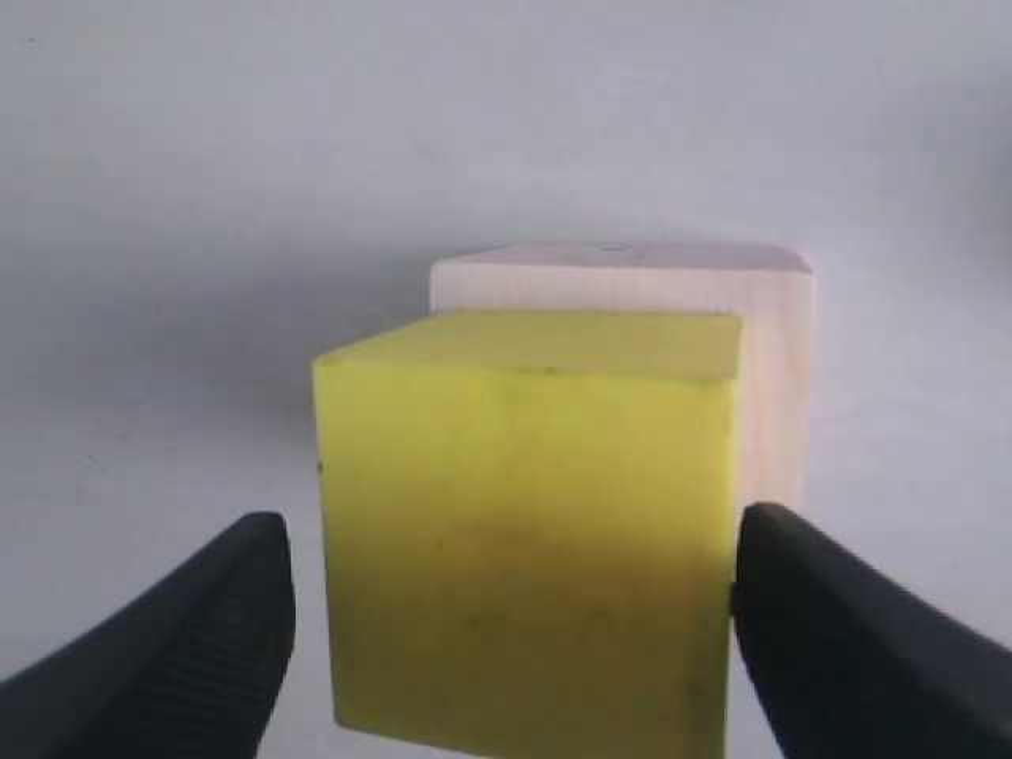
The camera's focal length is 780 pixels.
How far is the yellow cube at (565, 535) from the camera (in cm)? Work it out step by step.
True size ≈ 5.8 cm
Edges: (325, 531), (734, 538)
Size in pixels = √((734 − 325)² + (538 − 531)²) = 409 px
Depth = focal length × true size ÷ size in pixels = 780 × 5.8 ÷ 409 = 11.1 cm
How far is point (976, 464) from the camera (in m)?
0.217
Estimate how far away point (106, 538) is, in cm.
32.4
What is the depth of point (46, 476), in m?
0.327
